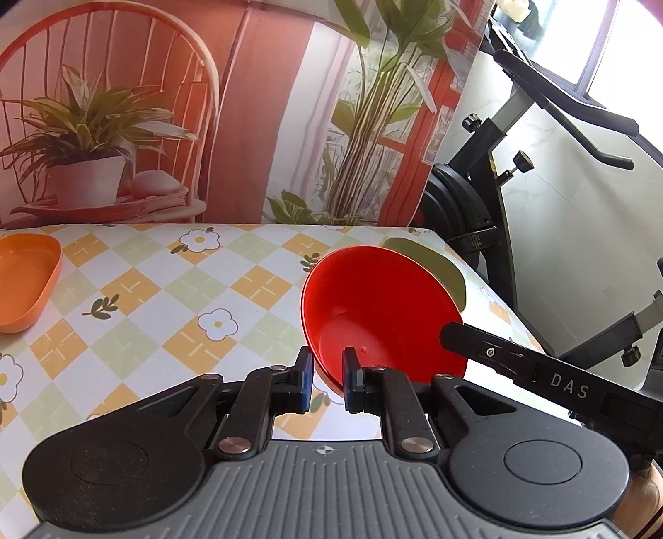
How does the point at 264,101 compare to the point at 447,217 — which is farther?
the point at 447,217

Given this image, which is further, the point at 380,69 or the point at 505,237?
the point at 505,237

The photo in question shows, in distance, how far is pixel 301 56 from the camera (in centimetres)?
36.3

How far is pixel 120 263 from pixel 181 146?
201 millimetres

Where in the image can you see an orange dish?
(25, 282)

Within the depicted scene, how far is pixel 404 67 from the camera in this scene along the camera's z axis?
1.439ft

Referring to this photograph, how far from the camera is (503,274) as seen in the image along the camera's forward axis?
65.9 cm

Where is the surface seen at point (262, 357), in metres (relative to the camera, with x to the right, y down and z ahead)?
(-0.061, 0.072, 0.279)

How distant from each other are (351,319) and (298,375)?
9.6cm

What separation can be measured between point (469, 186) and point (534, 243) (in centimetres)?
33.6

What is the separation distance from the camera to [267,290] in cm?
34.2

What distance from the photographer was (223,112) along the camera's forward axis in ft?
1.25

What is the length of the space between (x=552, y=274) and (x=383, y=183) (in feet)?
2.01

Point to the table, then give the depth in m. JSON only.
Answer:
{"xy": [166, 299], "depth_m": 0.289}

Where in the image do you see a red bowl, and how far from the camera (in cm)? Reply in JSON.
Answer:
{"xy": [373, 299], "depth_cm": 20.1}

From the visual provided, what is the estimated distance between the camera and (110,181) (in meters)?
0.36

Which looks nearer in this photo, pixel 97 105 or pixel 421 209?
pixel 97 105

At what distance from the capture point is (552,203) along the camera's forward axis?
2.383 feet

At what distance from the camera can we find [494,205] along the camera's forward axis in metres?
0.64

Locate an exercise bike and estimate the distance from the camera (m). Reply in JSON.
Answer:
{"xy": [492, 200], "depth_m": 0.645}

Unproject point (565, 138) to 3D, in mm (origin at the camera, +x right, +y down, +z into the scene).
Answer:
(678, -403, 628)
